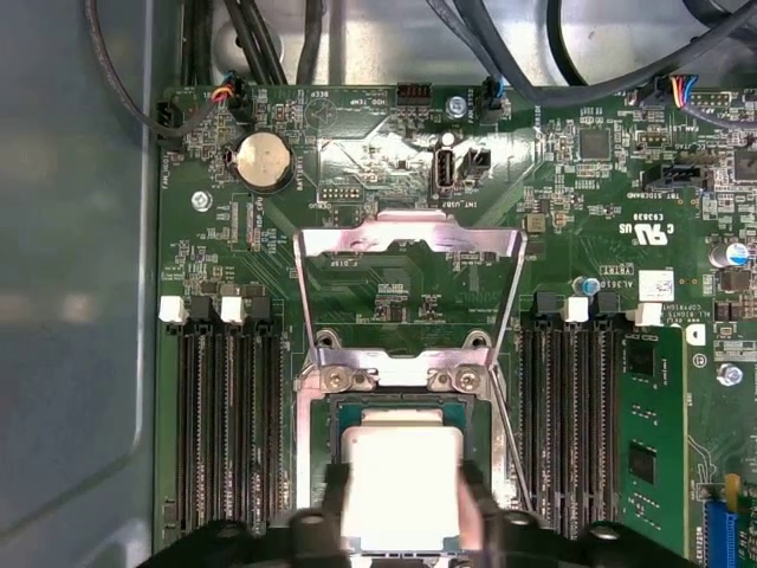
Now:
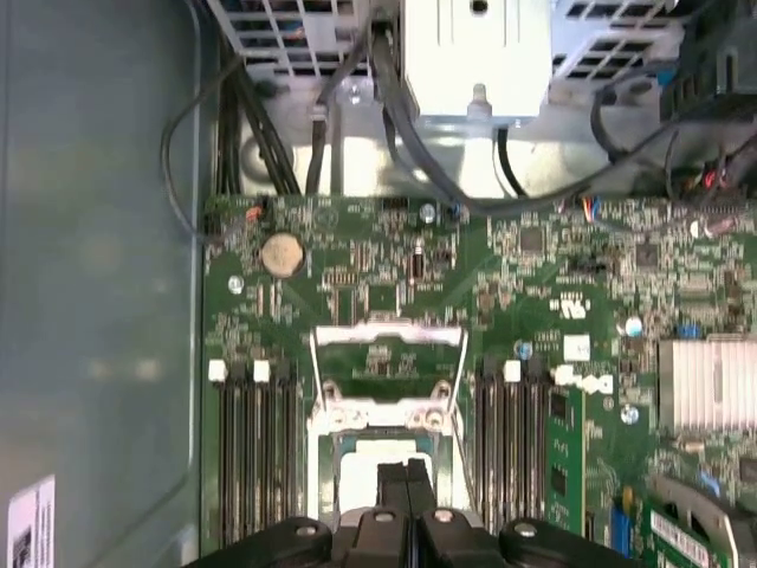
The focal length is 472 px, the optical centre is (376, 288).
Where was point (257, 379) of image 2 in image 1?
[226, 319]
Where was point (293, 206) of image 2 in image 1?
[279, 100]
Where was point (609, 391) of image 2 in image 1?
[701, 343]
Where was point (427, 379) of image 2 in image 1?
[457, 327]
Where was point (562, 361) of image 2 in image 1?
[637, 303]
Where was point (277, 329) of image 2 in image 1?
[256, 261]
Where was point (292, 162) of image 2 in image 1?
[279, 52]
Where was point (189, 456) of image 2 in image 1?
[137, 428]
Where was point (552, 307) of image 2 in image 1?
[623, 231]
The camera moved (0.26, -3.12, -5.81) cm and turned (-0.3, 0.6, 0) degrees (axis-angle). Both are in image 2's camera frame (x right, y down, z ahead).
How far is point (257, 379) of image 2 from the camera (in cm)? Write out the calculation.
Same point in image 1: (226, 319)
Lens distortion: small
Corrected for the turn = (226, 319) rotated by (0.3, -0.6, 0) degrees = (221, 317)
Shift in y = 317 − 379 = -62 px
Pixels from centre = 317 − 288 = 29 px
Depth = (focal length × move down − pixels from centre × move ahead) ÷ shift = (472 × (-3.12) − 29 × (-5.81)) ÷ (-62) = (-1472.64 − (-168.49)) ÷ (-62) = -1304.15 ÷ (-62) = 21.0 cm
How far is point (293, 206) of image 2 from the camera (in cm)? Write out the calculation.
Same point in image 1: (279, 100)
Lens distortion: small
Corrected for the turn = (279, 100) rotated by (0.3, -0.6, 0) degrees = (274, 97)
Shift in y = 97 − 206 = -109 px
Pixels from centre = 97 − 288 = -191 px
Depth = (focal length × move down − pixels from centre × move ahead) ÷ shift = (472 × (-3.12) − (-191) × (-5.81)) ÷ (-109) = (-1472.64 − 1109.71) ÷ (-109) = -2582.35 ÷ (-109) = 23.7 cm
